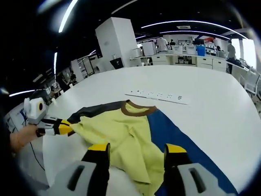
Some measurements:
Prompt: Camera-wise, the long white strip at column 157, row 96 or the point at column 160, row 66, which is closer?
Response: The long white strip at column 157, row 96, I think.

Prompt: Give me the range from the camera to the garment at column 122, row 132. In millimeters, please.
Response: 225 millimeters or so.

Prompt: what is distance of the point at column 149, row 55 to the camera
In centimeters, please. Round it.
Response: The point at column 149, row 55 sits about 203 centimeters away.

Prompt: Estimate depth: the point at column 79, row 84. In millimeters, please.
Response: Its depth is about 1280 millimeters.

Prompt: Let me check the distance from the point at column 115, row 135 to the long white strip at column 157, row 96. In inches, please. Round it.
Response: The distance is about 9 inches.

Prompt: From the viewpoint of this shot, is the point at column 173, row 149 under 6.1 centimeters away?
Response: no

